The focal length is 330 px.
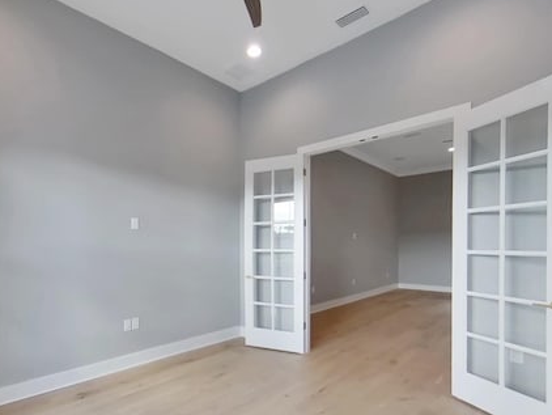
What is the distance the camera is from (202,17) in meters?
3.15

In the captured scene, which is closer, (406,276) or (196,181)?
(196,181)

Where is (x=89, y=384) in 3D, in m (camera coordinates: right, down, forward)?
(-1.64, 1.55, 2.47)

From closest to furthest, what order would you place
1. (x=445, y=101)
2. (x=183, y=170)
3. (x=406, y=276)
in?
(x=445, y=101) → (x=183, y=170) → (x=406, y=276)

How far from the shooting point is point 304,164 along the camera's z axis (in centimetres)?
382

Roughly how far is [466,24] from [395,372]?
299cm

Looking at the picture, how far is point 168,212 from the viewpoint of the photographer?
346 centimetres

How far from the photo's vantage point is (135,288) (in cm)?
303

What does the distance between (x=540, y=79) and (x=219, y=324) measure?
358 centimetres

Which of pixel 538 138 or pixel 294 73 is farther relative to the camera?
pixel 294 73

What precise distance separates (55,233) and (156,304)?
4.08 feet

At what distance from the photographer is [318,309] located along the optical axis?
600 cm

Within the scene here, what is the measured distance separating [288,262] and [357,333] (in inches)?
62.7

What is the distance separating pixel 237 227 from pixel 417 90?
239cm

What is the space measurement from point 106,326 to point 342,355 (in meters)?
2.51

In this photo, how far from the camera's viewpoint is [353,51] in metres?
3.65

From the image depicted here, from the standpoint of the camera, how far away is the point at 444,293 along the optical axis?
8350 mm

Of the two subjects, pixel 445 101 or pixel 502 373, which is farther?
pixel 445 101

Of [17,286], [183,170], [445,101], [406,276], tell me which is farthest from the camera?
[406,276]

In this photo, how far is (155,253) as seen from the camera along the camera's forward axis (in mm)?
3264

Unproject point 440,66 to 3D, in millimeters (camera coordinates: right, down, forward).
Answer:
(1284, -1116, 3124)

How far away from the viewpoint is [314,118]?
386 centimetres

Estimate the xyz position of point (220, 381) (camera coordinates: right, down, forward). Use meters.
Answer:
(-0.51, 1.57, 2.72)
